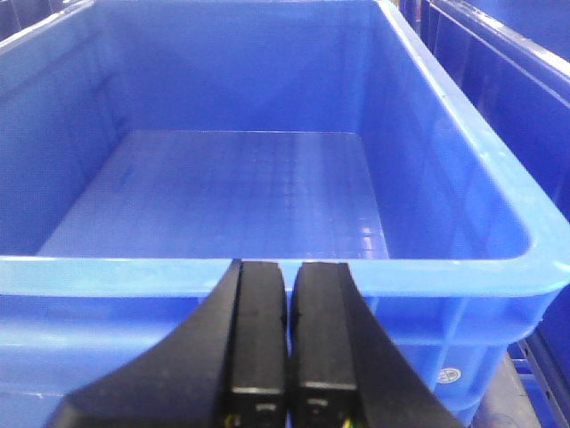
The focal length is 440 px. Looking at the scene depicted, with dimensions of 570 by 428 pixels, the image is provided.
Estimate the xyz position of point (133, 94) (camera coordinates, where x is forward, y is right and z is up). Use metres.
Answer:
(0.524, -0.168, 0.119)

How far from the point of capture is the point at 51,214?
385 millimetres

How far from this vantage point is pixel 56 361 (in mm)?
163

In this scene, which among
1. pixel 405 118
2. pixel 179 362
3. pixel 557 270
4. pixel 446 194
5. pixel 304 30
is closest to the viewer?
pixel 179 362

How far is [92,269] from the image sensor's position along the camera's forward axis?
0.15 meters

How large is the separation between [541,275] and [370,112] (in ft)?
1.14

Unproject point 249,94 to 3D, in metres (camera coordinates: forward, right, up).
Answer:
(0.523, -0.030, 0.119)

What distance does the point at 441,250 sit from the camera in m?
0.24

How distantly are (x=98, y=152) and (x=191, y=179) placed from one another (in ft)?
0.34

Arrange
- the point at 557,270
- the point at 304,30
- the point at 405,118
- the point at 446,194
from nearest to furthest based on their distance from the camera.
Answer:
the point at 557,270
the point at 446,194
the point at 405,118
the point at 304,30

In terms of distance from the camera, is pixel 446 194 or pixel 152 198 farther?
pixel 152 198

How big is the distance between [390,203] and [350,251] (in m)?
0.05

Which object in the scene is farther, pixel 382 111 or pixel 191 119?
pixel 191 119

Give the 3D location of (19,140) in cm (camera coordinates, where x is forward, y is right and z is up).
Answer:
(33.6, -19.4, 4.1)

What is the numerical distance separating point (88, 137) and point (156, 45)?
0.13 m

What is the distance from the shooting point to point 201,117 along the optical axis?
541 mm

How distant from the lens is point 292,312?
96mm

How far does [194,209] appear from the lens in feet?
1.40

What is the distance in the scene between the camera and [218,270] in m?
0.15

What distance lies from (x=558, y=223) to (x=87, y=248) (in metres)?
0.34

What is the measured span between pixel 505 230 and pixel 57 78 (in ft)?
1.22

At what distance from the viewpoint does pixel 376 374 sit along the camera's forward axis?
7.3 cm

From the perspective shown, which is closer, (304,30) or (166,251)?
(166,251)
